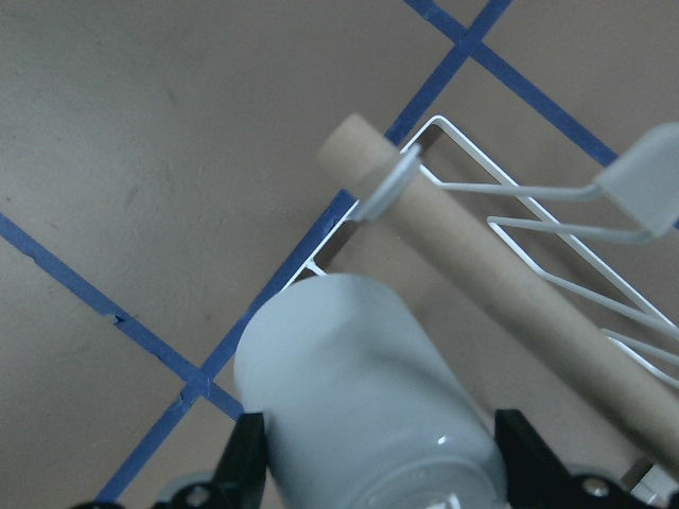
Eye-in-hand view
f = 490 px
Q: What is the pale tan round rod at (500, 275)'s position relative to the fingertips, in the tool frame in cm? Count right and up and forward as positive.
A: [2.0, 6.0, -5.5]
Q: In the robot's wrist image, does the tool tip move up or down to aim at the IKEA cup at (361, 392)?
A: up
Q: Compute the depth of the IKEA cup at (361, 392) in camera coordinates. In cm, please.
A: 13.6
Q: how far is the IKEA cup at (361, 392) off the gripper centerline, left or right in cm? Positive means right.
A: -0.6
